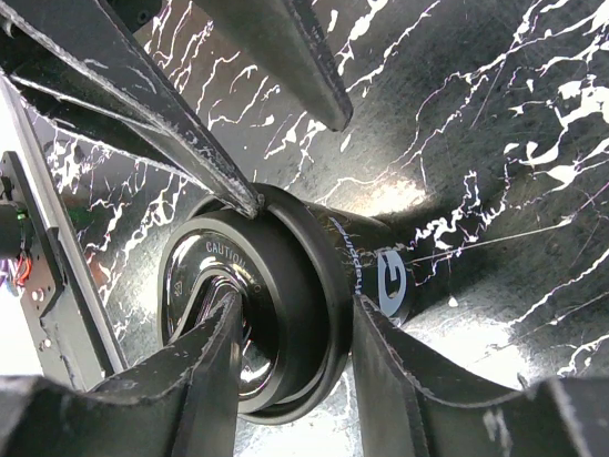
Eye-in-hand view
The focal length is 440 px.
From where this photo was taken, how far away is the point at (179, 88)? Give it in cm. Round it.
33
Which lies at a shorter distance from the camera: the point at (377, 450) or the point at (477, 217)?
point at (377, 450)
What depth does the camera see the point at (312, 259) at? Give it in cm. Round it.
14
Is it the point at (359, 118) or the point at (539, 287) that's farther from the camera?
point at (359, 118)
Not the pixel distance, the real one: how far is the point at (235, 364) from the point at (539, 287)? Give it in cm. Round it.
14
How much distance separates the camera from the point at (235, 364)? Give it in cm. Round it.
11
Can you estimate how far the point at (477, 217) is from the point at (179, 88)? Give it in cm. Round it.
24
